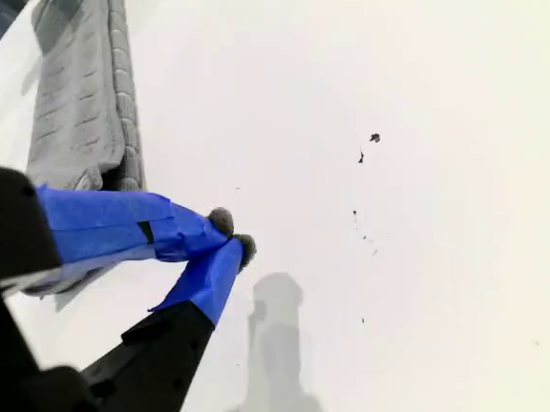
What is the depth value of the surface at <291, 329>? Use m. 0.148m
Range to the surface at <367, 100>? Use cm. 16.4cm
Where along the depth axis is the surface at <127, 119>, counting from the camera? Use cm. 27.8cm
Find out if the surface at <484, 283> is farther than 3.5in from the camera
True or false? true
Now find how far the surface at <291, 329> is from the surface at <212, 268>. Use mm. 47mm
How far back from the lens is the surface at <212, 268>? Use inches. 4.6in
